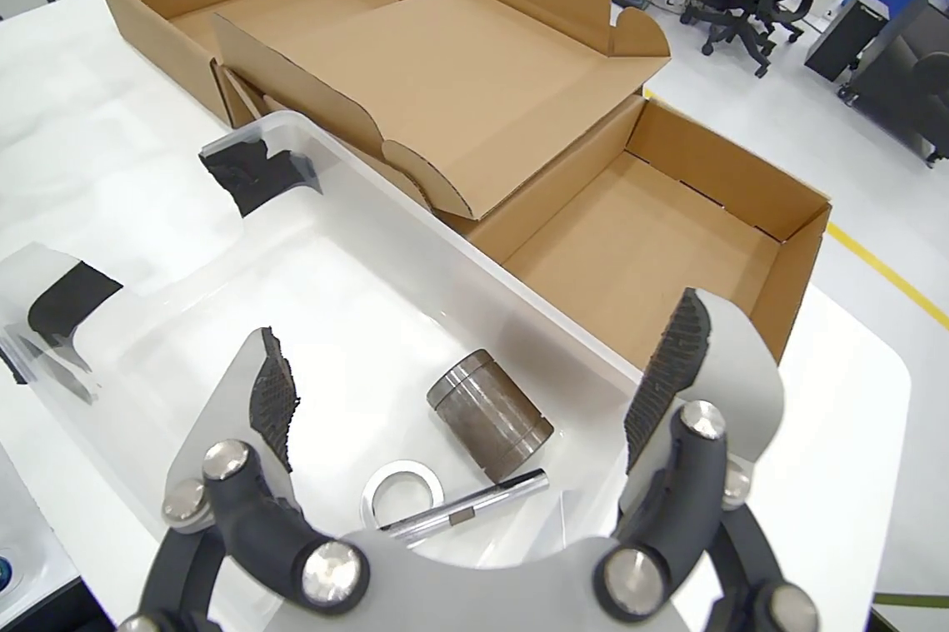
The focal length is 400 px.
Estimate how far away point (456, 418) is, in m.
0.247
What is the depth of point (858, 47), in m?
2.357
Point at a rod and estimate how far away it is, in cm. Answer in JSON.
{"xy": [465, 510], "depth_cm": 24.6}
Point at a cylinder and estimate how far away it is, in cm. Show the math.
Pixel: (489, 424)
Endpoints: (449, 371), (527, 460)
Span in the image = sqrt((527 - 449)**2 + (460 - 371)**2) = 118 px
Physical span ~ 7.2 cm
Depth = focal length * physical span / span in the image = 400 * 7.2 / 118 = 24.4 cm
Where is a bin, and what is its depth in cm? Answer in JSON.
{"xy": [390, 182], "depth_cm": 25.1}
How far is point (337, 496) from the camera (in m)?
0.245
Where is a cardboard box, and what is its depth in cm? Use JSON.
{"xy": [473, 72], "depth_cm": 36.4}
